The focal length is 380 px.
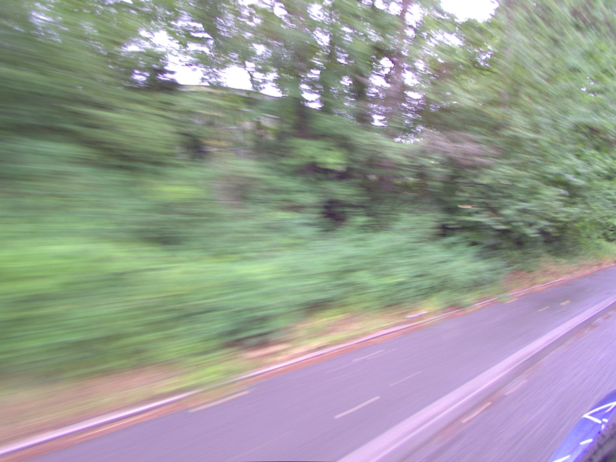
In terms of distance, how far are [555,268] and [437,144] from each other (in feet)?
22.1

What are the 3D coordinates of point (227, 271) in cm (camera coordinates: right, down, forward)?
(-83, 41, 392)

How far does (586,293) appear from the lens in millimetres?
8052

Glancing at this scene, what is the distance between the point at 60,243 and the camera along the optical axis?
333cm

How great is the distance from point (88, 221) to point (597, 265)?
580 inches

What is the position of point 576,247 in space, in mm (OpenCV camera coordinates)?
(9069, 542, 13388)

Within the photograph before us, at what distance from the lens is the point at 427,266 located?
5971 millimetres

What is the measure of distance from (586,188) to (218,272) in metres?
12.2

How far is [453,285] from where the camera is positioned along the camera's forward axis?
20.7 ft

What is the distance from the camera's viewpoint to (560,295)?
784 cm

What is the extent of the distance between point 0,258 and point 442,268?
561 cm

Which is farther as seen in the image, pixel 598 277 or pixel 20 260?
pixel 598 277

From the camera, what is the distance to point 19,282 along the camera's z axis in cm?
276

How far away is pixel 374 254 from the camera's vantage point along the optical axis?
5.89m

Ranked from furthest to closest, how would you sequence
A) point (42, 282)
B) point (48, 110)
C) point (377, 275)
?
point (377, 275), point (48, 110), point (42, 282)

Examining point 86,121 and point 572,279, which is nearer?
point 86,121

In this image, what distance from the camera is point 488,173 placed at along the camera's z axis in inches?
285

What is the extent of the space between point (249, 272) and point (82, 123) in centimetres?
253

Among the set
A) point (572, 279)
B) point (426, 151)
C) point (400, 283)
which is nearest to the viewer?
point (400, 283)

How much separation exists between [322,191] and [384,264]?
9.04 ft

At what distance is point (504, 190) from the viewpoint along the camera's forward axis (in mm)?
8609

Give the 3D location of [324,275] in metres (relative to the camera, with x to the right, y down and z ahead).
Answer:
(0.22, 0.60, 5.30)

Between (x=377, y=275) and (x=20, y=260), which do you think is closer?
(x=20, y=260)
